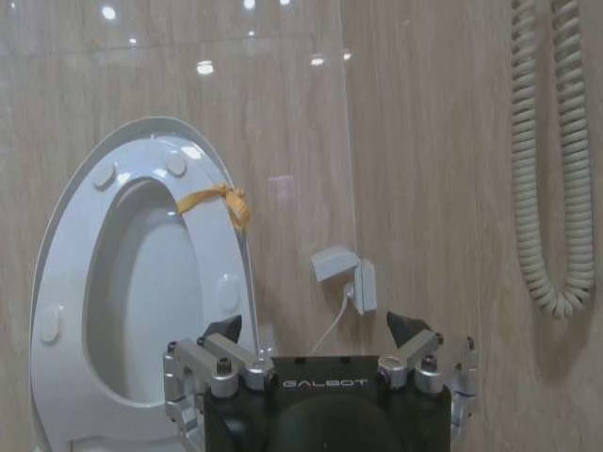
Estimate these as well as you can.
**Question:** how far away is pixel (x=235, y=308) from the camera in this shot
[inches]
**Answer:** 19.1

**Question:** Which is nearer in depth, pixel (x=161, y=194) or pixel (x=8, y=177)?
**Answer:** pixel (x=161, y=194)

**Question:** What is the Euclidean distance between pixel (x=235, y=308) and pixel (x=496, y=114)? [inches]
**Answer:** 16.2

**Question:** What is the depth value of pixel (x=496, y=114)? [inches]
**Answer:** 14.0

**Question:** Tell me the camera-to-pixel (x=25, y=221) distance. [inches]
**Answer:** 31.2

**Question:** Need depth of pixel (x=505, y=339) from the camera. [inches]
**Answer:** 14.3

